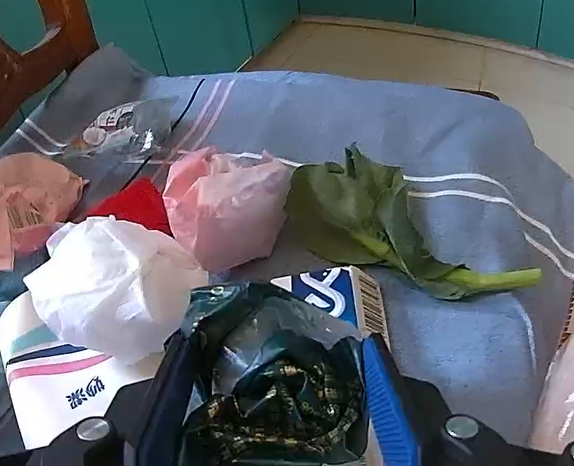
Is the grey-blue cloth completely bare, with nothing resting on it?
No, several items are resting on the cloth.
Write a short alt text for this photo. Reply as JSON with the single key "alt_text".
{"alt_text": "A gripper over a crumpled dark shiny wrapper, with crumpled paper, boxes and a leafy green sprig on a grey-blue cloth"}
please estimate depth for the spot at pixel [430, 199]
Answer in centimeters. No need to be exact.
25 centimeters
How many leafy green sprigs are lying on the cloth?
Just one
